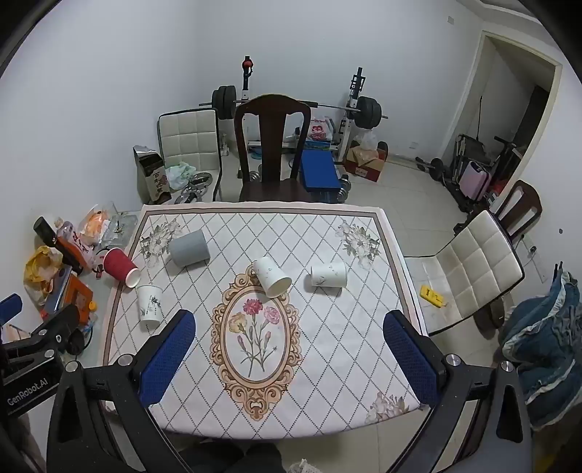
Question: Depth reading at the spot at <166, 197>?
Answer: 45.6 in.

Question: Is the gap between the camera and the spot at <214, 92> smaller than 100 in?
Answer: Yes.

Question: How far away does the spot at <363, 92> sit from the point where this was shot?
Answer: 73.0 in.

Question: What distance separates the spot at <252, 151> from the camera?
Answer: 90.2 in.

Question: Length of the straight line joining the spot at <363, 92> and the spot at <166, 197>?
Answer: 83.7 in.

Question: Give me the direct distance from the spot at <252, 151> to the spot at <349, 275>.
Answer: 82.4 in.

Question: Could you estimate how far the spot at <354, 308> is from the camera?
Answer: 22.3 in.

